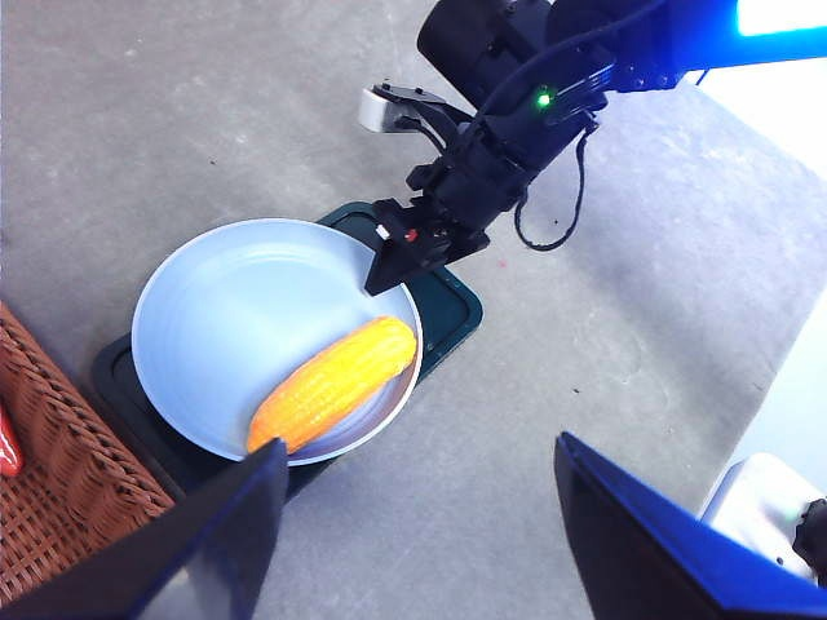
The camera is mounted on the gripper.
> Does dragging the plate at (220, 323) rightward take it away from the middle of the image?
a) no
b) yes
a
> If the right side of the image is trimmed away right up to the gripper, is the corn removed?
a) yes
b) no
b
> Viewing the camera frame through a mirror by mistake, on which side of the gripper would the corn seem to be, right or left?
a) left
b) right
b
